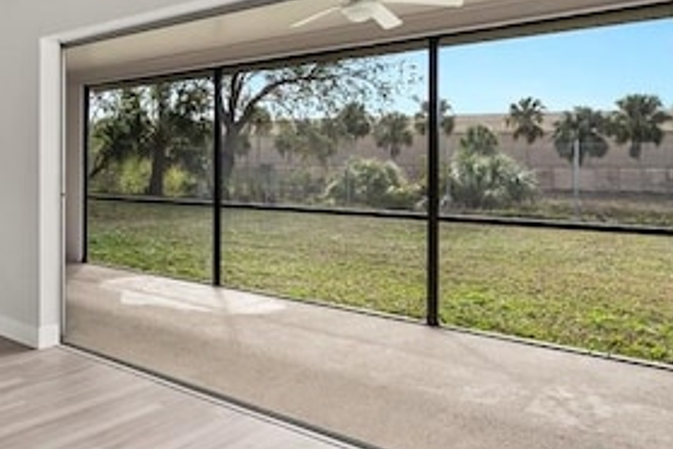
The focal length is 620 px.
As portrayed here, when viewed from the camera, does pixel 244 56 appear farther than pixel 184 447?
Yes

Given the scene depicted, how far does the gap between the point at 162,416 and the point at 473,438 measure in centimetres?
139

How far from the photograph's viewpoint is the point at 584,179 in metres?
5.03

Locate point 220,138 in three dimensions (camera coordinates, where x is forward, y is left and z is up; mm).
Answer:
(6117, 1198, 870)

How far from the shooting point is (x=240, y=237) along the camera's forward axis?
614 centimetres

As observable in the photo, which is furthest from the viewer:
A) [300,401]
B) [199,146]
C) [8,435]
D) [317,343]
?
[199,146]

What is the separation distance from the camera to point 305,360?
3974 millimetres

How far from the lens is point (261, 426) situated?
2922 millimetres

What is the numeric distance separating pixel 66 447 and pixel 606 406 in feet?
8.95

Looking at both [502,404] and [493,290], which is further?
[493,290]

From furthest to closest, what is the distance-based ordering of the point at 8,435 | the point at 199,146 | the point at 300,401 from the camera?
1. the point at 199,146
2. the point at 300,401
3. the point at 8,435

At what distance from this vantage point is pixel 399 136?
17.8 ft

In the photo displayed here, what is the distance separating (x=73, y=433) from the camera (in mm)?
2598

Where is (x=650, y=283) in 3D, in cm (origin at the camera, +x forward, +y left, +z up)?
(506, -204, -37)

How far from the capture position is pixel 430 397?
3.56 metres

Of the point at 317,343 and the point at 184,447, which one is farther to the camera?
the point at 317,343

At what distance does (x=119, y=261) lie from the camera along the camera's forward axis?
6.86 metres

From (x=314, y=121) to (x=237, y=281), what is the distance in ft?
5.69

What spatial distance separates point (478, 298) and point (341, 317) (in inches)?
42.0

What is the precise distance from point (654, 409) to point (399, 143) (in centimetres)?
254

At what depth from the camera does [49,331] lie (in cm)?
373

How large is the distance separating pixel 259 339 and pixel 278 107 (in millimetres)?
2516

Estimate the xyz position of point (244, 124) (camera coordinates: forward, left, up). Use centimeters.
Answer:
(605, 94, 100)
